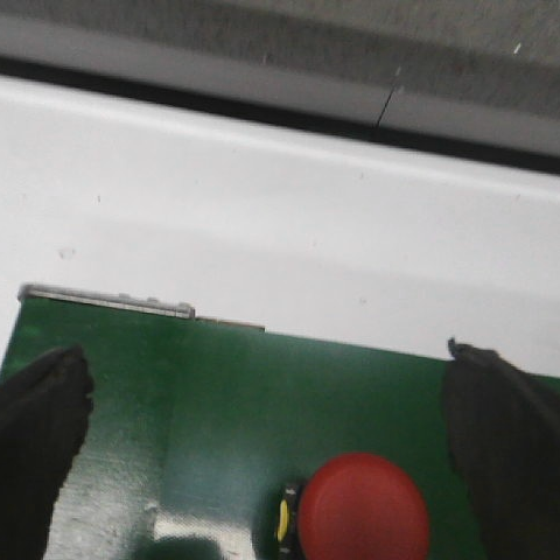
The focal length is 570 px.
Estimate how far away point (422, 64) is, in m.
0.325
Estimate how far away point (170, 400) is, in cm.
24.3
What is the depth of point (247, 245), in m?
0.352
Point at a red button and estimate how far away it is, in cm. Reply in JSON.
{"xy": [363, 508], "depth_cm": 16.8}
